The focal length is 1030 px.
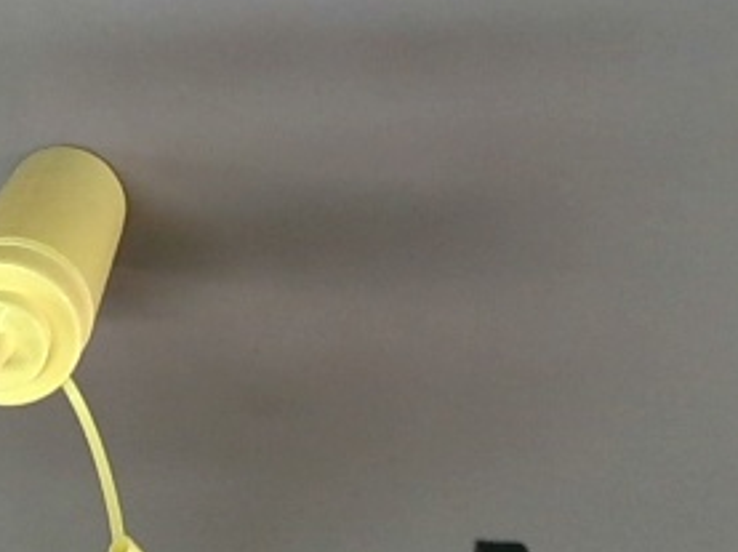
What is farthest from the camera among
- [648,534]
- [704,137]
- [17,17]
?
[648,534]

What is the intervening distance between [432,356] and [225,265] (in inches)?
5.01

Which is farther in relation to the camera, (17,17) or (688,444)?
(688,444)

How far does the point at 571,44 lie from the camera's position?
527 millimetres

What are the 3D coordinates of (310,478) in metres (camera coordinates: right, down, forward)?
(-0.036, 0.117, 0.615)

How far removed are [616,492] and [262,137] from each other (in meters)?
0.298

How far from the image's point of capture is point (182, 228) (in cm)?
54.7

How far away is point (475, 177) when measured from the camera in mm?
550

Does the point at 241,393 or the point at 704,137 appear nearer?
the point at 704,137

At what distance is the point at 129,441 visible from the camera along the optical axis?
0.596 m

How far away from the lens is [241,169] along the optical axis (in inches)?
21.13

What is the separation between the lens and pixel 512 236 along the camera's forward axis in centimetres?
56.5

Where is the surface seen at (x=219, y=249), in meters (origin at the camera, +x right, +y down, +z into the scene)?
(-0.081, -0.015, 0.554)

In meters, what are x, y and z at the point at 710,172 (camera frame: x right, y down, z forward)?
(0.177, -0.056, 0.561)

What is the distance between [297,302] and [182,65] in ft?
0.474

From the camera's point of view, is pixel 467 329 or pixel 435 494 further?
pixel 435 494

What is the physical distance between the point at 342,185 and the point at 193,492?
208 mm

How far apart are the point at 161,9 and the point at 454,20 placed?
0.482 feet

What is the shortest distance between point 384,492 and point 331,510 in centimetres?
3.4

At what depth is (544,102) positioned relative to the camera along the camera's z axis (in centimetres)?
53.7

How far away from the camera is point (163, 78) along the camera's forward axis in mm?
514

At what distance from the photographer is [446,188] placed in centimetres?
55.0

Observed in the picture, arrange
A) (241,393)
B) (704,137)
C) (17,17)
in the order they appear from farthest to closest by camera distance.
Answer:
1. (241,393)
2. (704,137)
3. (17,17)
